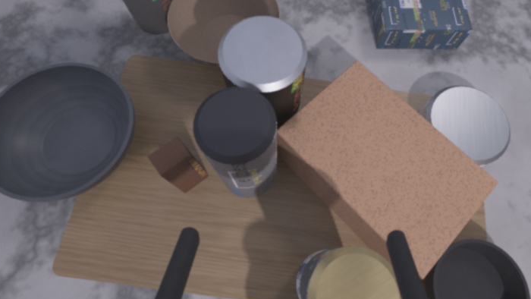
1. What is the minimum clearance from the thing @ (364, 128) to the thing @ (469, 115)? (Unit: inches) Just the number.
0.2
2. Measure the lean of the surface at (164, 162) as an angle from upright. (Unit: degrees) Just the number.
90
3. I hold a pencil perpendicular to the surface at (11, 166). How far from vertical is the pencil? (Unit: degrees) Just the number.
49
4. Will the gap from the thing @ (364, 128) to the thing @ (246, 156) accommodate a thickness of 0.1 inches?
Yes
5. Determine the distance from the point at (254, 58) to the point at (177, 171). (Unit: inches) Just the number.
4.3
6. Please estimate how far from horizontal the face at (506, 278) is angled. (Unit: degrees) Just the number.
78
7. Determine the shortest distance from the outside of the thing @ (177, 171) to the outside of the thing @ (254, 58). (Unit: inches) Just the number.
2.0
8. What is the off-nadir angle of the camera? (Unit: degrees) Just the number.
17
